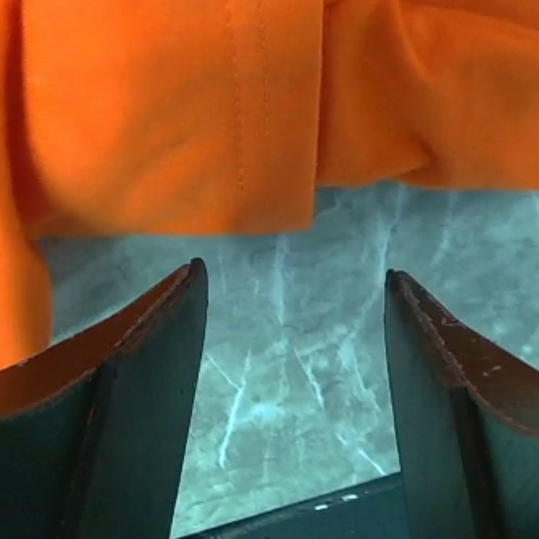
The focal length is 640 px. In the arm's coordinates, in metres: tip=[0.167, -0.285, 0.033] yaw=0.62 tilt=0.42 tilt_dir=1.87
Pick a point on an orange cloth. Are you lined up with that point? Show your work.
Orange cloth: pixel (85, 21)
Spot straight below the gripper: (286, 230)
Offset right in the picture ≈ -0.037 m
Offset up in the picture ≈ 0.061 m
Picture right, in the arm's axes = (cos(yaw), sin(yaw)) = (cos(0.62), sin(0.62)) = (0.814, 0.581)
Picture up, in the arm's axes = (-sin(yaw), cos(yaw)) = (-0.581, 0.814)
Move = offset right · picture right + offset up · picture up = -0.037 · (0.814, 0.581) + 0.061 · (-0.581, 0.814) = (-0.066, 0.028) m
Goal = tip + move = (0.167, -0.285) + (-0.066, 0.028) = (0.101, -0.257) m
Length of the move = √((-0.066)² + 0.028²) = 0.072 m
Lined up (within 0.02 m)? 0.072 ≥ 0.02, so no
